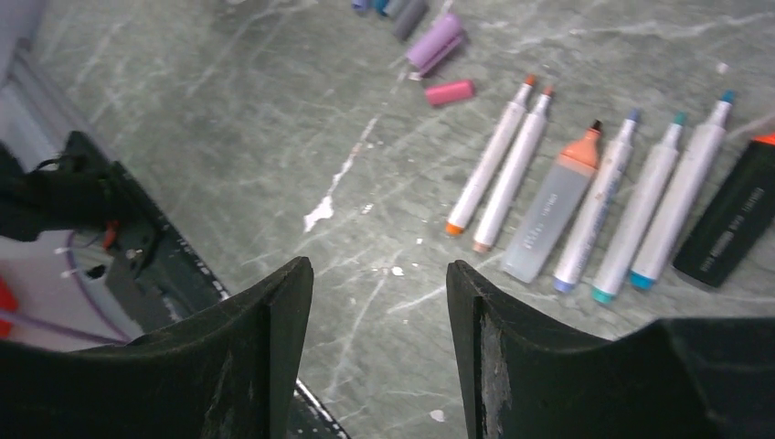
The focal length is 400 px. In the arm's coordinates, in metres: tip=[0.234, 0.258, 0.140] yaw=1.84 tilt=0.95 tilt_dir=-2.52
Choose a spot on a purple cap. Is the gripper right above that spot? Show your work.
Purple cap: pixel (442, 38)
Where the gripper would land: (470, 245)
Gap right in the picture ≈ -0.015 m
Gap up in the picture ≈ 0.135 m
Picture right, in the arm's axes = (cos(yaw), sin(yaw)) = (cos(1.84), sin(1.84)) = (-0.266, 0.964)
Picture up, in the arm's axes = (-sin(yaw), cos(yaw)) = (-0.964, -0.266)
Move = gap right · picture right + gap up · picture up = -0.015 · (-0.266, 0.964) + 0.135 · (-0.964, -0.266) = (-0.126, -0.050) m
Target = tip + move = (0.234, 0.258) + (-0.126, -0.050) = (0.108, 0.208) m
Distance to move = √((-0.126)² + (-0.050)²) = 0.136 m
Lined up (within 0.02 m)? 0.136 ≥ 0.02, so no
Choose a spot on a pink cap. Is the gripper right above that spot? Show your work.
Pink cap: pixel (451, 91)
Where the gripper would land: (470, 245)
Gap right in the picture ≈ -0.012 m
Gap up in the picture ≈ 0.103 m
Picture right, in the arm's axes = (cos(yaw), sin(yaw)) = (cos(1.84), sin(1.84)) = (-0.266, 0.964)
Picture up, in the arm's axes = (-sin(yaw), cos(yaw)) = (-0.964, -0.266)
Move = gap right · picture right + gap up · picture up = -0.012 · (-0.266, 0.964) + 0.103 · (-0.964, -0.266) = (-0.096, -0.039) m
Target = tip + move = (0.234, 0.258) + (-0.096, -0.039) = (0.138, 0.219) m
Distance to move = √((-0.096)² + (-0.039)²) = 0.104 m
Lined up (within 0.02 m)? 0.104 ≥ 0.02, so no
